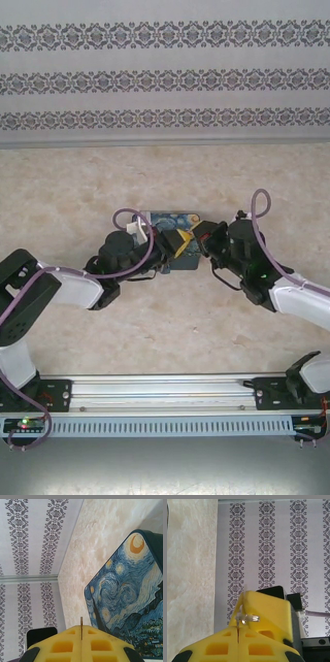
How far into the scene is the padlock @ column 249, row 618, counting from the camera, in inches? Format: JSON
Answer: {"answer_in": 3.8}
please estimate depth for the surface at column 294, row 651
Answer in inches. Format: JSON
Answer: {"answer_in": 2.6}
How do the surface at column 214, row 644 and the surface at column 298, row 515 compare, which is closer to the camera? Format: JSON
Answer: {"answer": "surface at column 214, row 644"}
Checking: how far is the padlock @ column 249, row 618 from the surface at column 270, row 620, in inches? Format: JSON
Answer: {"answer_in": 0.5}
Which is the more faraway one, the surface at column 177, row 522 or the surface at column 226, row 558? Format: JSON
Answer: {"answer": "surface at column 226, row 558"}
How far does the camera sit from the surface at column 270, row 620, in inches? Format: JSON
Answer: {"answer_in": 3.8}
